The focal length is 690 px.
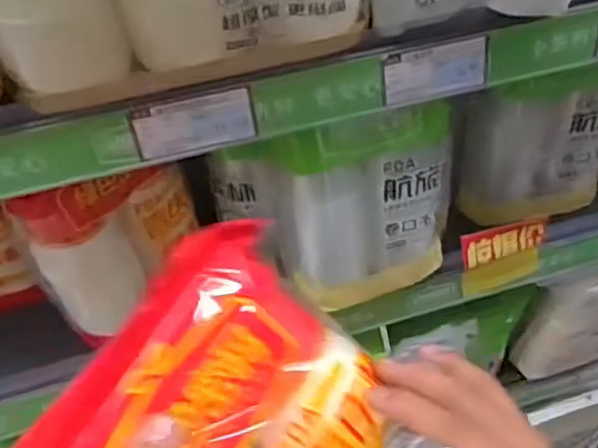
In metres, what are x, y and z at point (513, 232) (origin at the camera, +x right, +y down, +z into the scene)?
(0.208, 0.009, 0.645)

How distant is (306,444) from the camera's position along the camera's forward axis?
0.300 m

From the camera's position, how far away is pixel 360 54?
0.465 meters

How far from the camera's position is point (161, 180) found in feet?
1.938

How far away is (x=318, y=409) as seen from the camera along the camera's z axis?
0.307 meters

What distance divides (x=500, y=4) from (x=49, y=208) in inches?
13.46

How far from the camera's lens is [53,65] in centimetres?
41.5

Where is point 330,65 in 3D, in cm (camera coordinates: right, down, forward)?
(2.4, -10.3, 46.5)

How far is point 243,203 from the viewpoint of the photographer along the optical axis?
605mm

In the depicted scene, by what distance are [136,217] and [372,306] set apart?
24.3 centimetres

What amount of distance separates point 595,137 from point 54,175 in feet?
1.539

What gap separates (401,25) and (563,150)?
27.5 centimetres

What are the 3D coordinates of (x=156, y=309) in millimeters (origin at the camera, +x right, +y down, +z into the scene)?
(-59, 37, 294)

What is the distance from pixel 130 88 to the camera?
0.448m

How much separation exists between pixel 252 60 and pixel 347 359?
212 mm

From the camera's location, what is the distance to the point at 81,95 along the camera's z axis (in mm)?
440

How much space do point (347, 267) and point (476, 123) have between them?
0.579 feet

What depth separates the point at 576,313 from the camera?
0.810m
